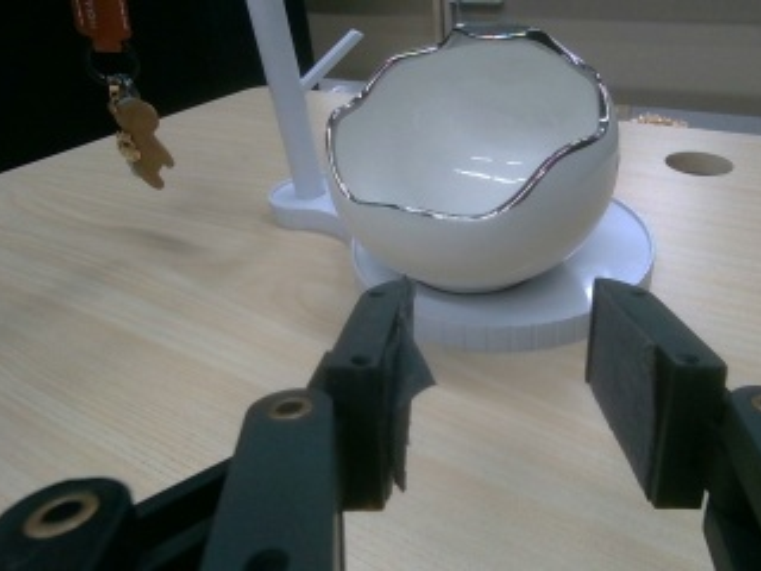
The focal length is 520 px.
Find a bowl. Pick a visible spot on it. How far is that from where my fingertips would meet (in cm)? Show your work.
Where the fingertips would meet: at (496, 315), depth ≈ 11.2 cm
Bowl: at (472, 139), depth ≈ 28.4 cm
Forward = object depth - fingertip depth = 28.4 - 11.2 = 17.2 cm
Right of the fingertips ≈ 0.0 cm
Down from the fingertips ≈ -8.7 cm
Distance = sqrt(forward^2 + right^2 + down^2) = sqrt(17.2^2 + 0.0^2 + (-8.7)^2) = 19.3 cm
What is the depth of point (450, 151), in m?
0.284
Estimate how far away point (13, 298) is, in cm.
28.9
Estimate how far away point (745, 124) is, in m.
1.472
